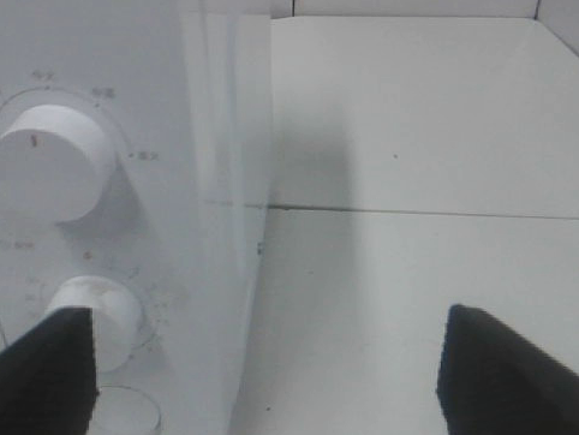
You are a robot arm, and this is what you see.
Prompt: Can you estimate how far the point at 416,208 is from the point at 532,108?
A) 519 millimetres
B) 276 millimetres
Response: B) 276 millimetres

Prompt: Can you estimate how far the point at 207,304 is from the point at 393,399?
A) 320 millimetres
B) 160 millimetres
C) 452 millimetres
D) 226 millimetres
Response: B) 160 millimetres

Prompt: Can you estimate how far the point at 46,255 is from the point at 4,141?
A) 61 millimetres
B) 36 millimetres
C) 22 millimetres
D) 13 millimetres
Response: A) 61 millimetres

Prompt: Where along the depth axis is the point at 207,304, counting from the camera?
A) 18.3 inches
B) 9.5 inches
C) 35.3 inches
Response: B) 9.5 inches

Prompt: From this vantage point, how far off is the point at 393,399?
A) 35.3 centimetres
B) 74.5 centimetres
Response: A) 35.3 centimetres

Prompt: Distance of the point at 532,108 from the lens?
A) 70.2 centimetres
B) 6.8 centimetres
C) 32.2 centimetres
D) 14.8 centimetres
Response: A) 70.2 centimetres

